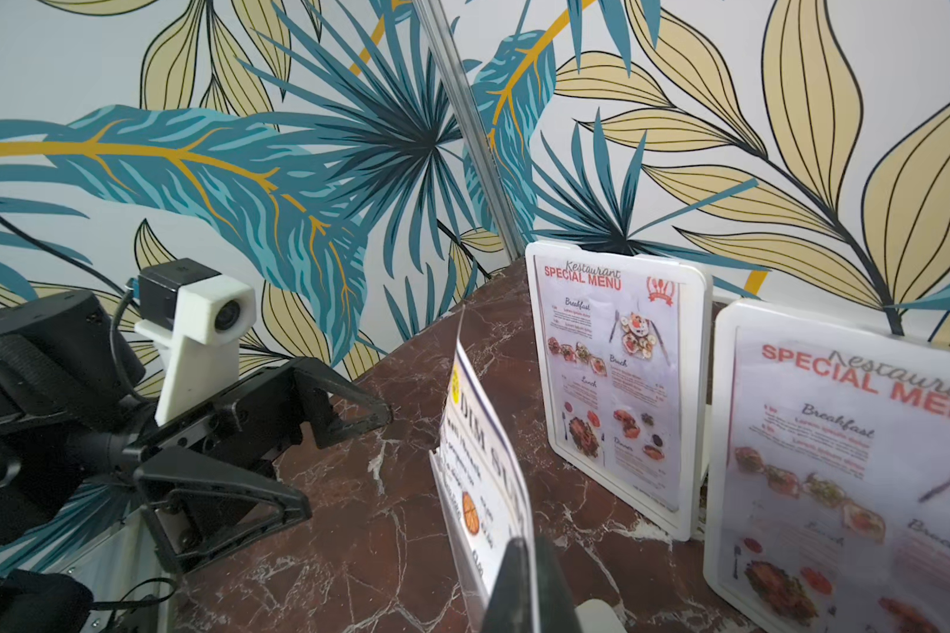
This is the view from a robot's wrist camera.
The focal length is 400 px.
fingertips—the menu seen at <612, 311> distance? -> 22.9 cm
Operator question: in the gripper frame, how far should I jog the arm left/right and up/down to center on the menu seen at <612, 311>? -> 6.4 cm to the right; 3.7 cm down
